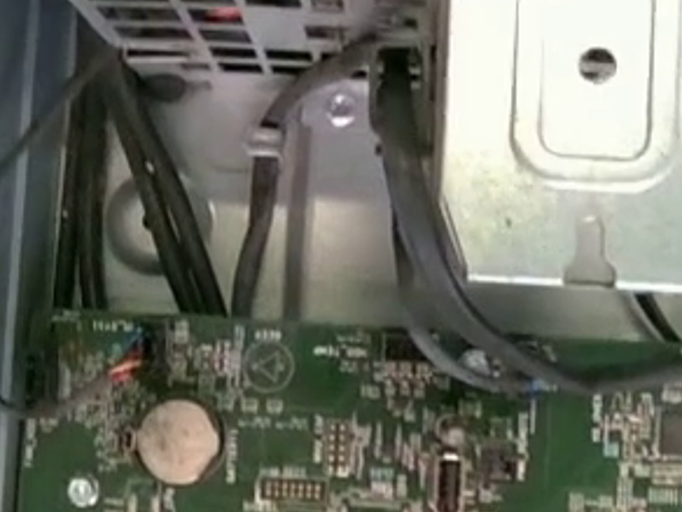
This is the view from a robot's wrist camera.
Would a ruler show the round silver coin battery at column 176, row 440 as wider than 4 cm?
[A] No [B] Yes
[A] No
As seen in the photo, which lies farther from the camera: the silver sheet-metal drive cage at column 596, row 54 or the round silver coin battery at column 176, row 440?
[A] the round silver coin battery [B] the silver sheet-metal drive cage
[A] the round silver coin battery
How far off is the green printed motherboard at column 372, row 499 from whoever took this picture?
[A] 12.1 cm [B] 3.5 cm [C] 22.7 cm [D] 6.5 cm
[C] 22.7 cm
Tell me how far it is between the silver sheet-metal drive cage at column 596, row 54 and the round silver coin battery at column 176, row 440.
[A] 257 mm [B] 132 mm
[B] 132 mm
